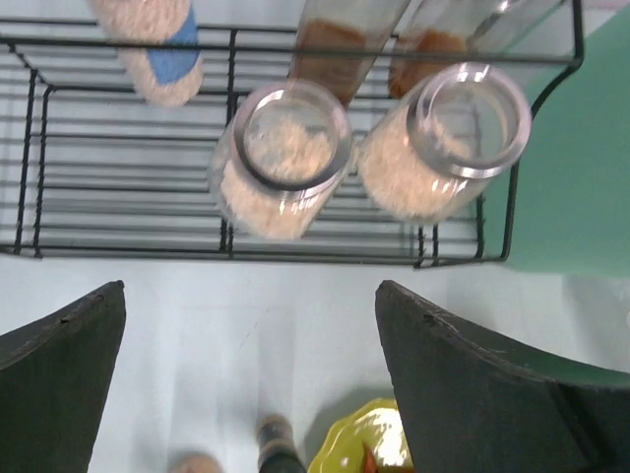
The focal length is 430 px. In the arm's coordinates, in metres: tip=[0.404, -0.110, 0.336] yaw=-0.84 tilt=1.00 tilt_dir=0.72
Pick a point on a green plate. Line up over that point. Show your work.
Green plate: at (372, 426)
Where the gripper would land: (247, 292)
Offset right in the picture ≈ 0.134 m
Offset up in the picture ≈ -0.143 m
Picture right, in the arm's axes = (cos(yaw), sin(yaw)) = (cos(-0.84), sin(-0.84)) = (0.667, -0.745)
Picture up, in the arm's axes = (-sin(yaw), cos(yaw)) = (0.745, 0.667)
Move = offset right * picture right + offset up * picture up = 0.134 * (0.667, -0.745) + (-0.143) * (0.745, 0.667) = (-0.017, -0.195) m
Target = tip + move = (0.404, -0.110) + (-0.017, -0.195) = (0.387, -0.305) m
Distance to move = sqrt((-0.017)^2 + (-0.195)^2) = 0.196 m
Already lined up (within 0.02 m)? 0.196 >= 0.02, so no
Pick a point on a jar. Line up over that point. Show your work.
Jar: at (282, 153)
Where the gripper would land: (247, 292)
Offset right in the picture ≈ 0.018 m
Offset up in the picture ≈ 0.077 m
Picture right, in the arm's axes = (cos(yaw), sin(yaw)) = (cos(-0.84), sin(-0.84)) = (0.667, -0.745)
Picture up, in the arm's axes = (-sin(yaw), cos(yaw)) = (0.745, 0.667)
Move = offset right * picture right + offset up * picture up = 0.018 * (0.667, -0.745) + 0.077 * (0.745, 0.667) = (0.069, 0.038) m
Target = tip + move = (0.404, -0.110) + (0.069, 0.038) = (0.473, -0.072) m
Distance to move = sqrt(0.069^2 + 0.038^2) = 0.079 m
Already lined up (within 0.02 m)? 0.079 >= 0.02, so no
